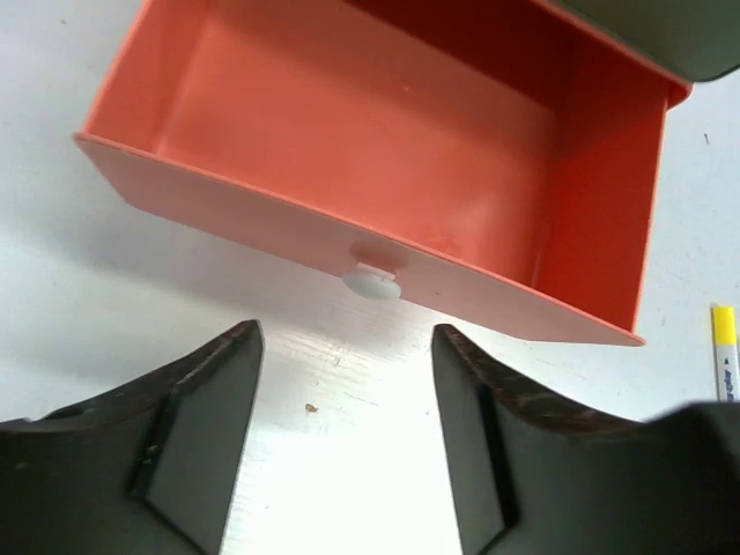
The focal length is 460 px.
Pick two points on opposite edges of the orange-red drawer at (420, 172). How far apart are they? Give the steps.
Physical size: about 19.4 cm
Edge pixels: (101, 172), (657, 172)
Size in the image = 657 - 101 = 556 px
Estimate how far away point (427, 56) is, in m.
0.216
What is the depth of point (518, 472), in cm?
6.8
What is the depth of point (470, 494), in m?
0.098
